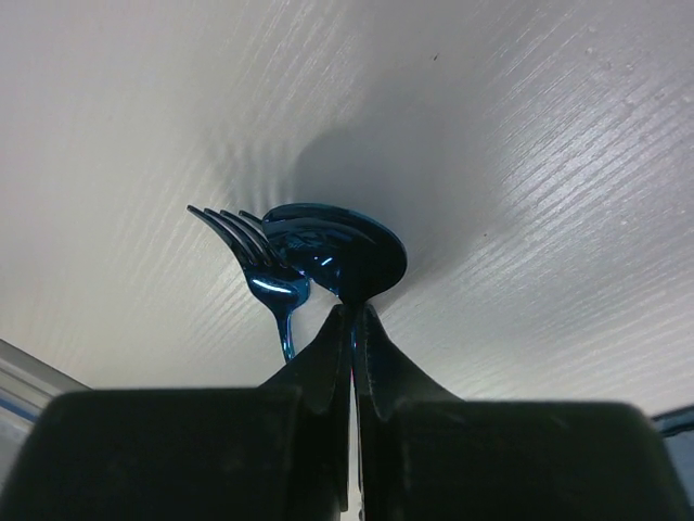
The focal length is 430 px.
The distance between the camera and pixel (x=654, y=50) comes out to seventy-nine millimetres.
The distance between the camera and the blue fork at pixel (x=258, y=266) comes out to one hundred thirty-nine millimetres.
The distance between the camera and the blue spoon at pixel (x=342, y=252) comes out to one hundred twenty-six millimetres.
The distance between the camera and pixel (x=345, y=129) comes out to one hundred six millimetres.
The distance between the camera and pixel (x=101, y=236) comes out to one hundred fifty-eight millimetres.
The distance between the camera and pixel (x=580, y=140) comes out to ninety-three millimetres.
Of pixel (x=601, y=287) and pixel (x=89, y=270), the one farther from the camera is pixel (x=89, y=270).
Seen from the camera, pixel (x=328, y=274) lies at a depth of one hundred thirty-two millimetres.
